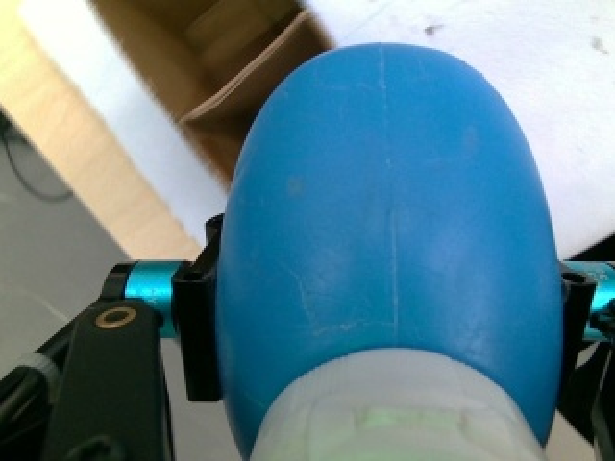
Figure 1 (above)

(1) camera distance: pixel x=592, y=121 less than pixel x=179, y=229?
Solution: Yes
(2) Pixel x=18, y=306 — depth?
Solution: 1408 millimetres
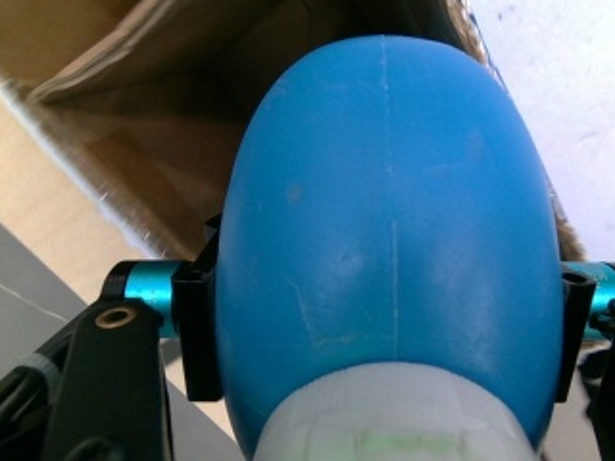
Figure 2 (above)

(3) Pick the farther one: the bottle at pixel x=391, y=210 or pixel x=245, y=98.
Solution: Pixel x=245, y=98
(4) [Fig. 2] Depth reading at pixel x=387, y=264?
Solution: 65 millimetres
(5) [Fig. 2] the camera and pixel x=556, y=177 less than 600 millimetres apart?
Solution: Yes
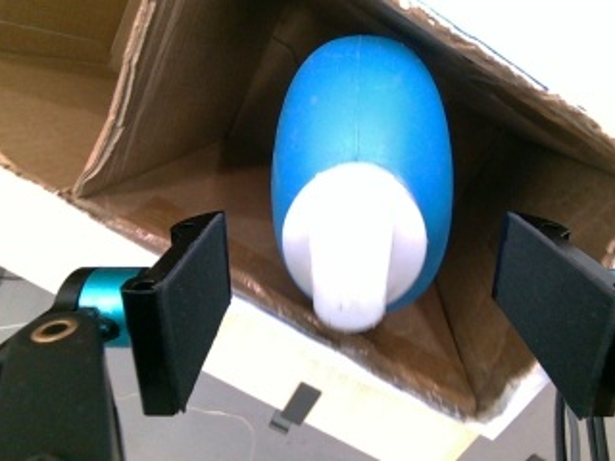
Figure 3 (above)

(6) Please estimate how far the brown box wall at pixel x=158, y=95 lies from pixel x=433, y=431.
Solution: 354 millimetres
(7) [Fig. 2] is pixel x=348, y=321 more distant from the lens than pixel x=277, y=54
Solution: No
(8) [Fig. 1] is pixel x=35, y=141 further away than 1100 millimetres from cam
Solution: No
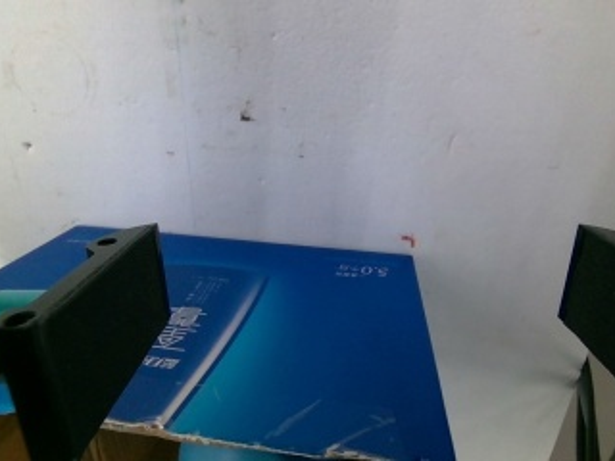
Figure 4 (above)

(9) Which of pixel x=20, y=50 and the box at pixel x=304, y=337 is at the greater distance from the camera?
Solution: Pixel x=20, y=50
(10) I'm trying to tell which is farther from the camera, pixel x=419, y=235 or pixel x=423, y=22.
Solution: Pixel x=419, y=235
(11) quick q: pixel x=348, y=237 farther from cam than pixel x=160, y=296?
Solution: Yes
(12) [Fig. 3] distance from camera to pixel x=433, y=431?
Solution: 366 millimetres
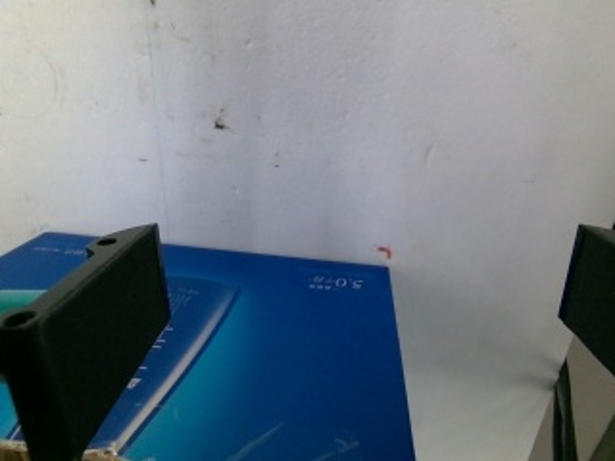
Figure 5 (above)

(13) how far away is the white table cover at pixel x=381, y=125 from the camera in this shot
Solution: 251 millimetres
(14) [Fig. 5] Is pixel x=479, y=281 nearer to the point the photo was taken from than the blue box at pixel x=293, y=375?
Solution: No
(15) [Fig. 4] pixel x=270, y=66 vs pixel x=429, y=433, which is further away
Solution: Pixel x=270, y=66
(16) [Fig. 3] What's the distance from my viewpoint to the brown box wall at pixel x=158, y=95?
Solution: 153 millimetres
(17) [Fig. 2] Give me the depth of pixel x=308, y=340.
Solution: 65 millimetres
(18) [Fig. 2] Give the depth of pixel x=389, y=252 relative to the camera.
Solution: 65 millimetres
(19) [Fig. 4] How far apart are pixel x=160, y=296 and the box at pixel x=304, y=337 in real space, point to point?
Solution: 111 millimetres
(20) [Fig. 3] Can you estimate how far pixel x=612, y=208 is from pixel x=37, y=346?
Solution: 157 millimetres
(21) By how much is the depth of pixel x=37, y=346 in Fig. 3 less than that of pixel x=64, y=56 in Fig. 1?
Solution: 354 millimetres
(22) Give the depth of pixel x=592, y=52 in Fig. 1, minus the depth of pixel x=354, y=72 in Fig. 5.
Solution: 110 millimetres
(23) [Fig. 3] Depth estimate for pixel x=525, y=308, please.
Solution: 92 millimetres
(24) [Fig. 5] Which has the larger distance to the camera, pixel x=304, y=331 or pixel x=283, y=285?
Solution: Pixel x=283, y=285
